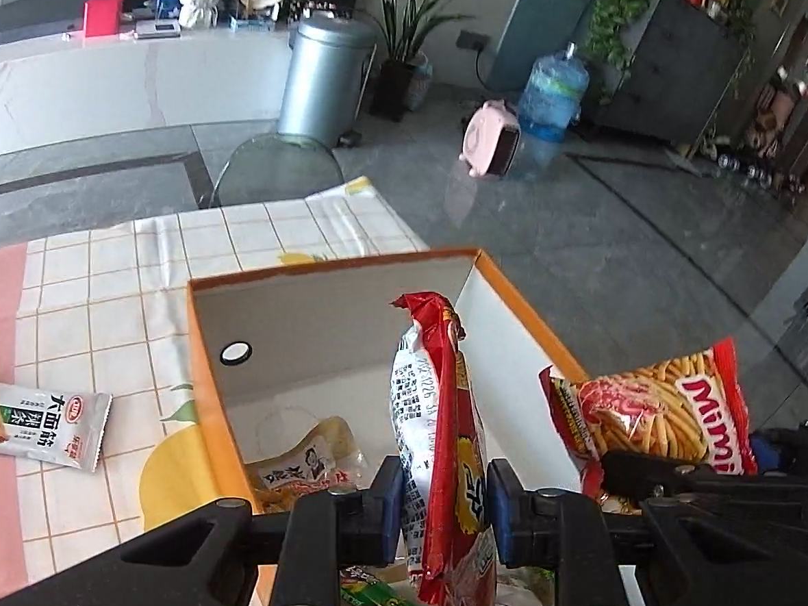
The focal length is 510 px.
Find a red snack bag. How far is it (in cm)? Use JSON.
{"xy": [436, 422], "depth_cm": 13.0}
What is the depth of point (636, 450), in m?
0.185
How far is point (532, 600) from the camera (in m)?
0.257
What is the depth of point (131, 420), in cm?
30.1
